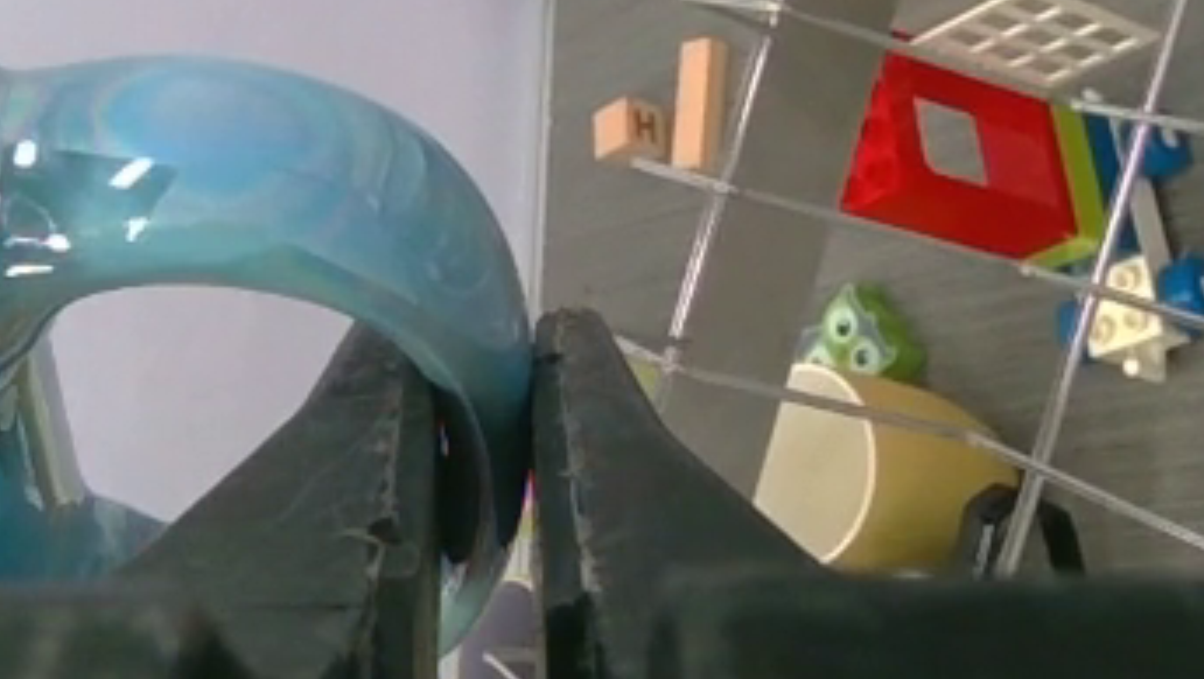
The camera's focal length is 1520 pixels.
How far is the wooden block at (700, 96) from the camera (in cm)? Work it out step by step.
True size ~ 7.3 cm
Opposite edges: (696, 170), (704, 40)
Size in pixels = sqrt((704 - 696)**2 + (170 - 40)**2) = 130 px
Distance = focal length * true size / size in pixels = 1520 * 7.3 / 130 = 85.4 cm
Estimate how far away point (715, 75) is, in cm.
84.6
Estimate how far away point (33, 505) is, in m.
0.114
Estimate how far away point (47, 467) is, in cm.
11.4
